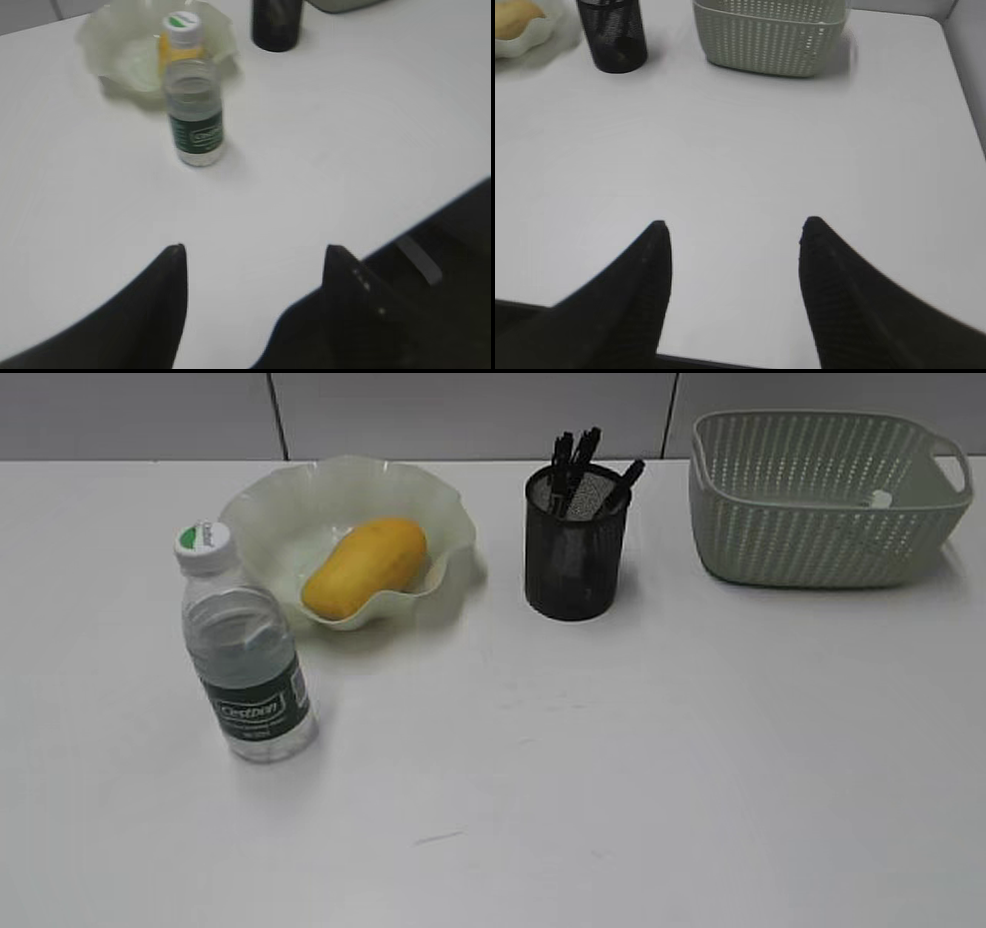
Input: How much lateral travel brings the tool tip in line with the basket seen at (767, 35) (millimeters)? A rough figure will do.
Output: Right 43 millimeters
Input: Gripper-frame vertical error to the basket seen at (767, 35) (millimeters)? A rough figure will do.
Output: Up 32 millimeters
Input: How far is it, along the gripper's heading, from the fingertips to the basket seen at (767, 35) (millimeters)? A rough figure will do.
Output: 391 millimeters
